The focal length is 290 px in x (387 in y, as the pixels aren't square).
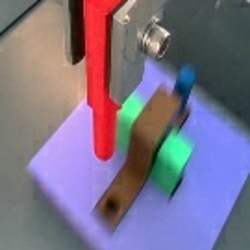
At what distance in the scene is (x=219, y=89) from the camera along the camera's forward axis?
1.684 ft

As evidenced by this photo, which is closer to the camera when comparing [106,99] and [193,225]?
[106,99]

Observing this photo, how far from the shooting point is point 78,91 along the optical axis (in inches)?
20.04

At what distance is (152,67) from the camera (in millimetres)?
478

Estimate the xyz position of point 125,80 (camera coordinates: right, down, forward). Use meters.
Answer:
(0.000, -0.015, 0.131)

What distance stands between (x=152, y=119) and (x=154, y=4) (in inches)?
9.09

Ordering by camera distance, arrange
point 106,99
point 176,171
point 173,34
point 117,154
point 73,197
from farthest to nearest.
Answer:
point 173,34, point 117,154, point 73,197, point 176,171, point 106,99

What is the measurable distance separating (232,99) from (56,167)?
0.30 m

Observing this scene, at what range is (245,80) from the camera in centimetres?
47.8

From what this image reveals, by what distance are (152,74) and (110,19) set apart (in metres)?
0.35

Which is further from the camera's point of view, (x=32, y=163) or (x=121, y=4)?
(x=32, y=163)

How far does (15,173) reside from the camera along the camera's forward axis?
43.0 cm

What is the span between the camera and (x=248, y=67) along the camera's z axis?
464 millimetres

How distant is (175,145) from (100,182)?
103 millimetres

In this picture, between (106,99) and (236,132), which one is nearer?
(106,99)

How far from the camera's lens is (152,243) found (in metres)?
0.36

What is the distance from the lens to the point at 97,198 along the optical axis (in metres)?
0.37

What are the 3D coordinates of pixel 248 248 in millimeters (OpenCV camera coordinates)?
(172, 130, 426)

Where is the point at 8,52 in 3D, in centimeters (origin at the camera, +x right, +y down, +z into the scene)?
(-22.3, -10.4, 53.0)

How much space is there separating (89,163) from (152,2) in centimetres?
30.0

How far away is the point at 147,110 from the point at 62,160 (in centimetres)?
13.1

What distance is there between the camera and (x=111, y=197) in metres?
0.37

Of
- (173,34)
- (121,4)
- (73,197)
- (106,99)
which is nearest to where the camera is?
(121,4)
